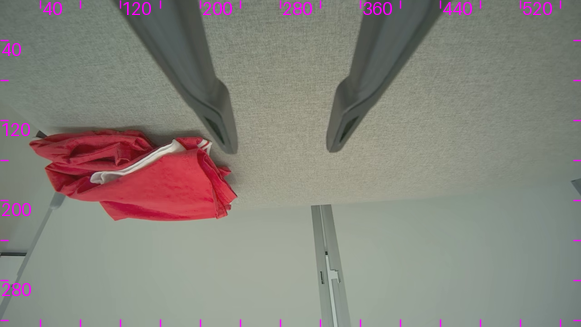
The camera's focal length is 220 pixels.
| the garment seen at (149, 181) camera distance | 261 millimeters |
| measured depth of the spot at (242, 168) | 337 millimeters |
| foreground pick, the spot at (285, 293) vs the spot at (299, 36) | The spot at (299, 36) |
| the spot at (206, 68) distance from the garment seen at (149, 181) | 239 millimeters |
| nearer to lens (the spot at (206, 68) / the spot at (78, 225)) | The spot at (206, 68) |
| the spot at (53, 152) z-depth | 243 millimeters |
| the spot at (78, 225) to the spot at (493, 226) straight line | 1424 millimeters |
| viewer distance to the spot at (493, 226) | 741 millimeters |
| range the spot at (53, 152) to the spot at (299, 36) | 296 millimeters |
